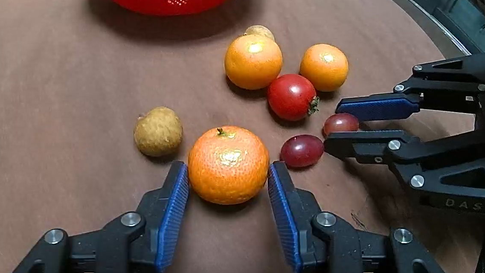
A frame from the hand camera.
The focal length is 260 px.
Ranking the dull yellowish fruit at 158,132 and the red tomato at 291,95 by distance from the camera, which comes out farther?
the red tomato
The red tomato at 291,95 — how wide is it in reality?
approximately 3.1 centimetres
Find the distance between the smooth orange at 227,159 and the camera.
approximately 11.8 centimetres
